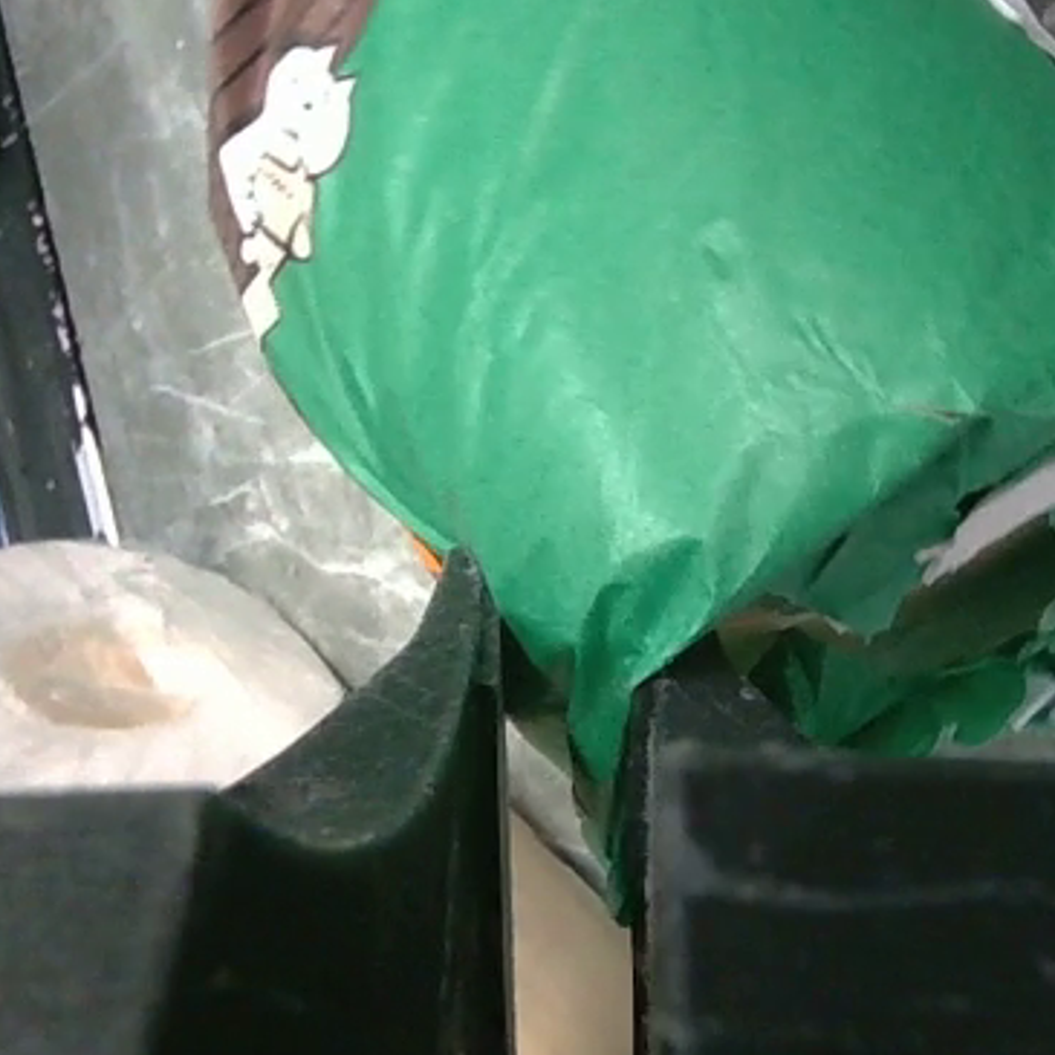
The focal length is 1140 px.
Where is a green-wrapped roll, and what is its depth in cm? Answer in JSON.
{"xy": [706, 258], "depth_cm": 11.1}
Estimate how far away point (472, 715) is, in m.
0.092
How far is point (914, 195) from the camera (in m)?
0.107
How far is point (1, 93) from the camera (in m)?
0.371
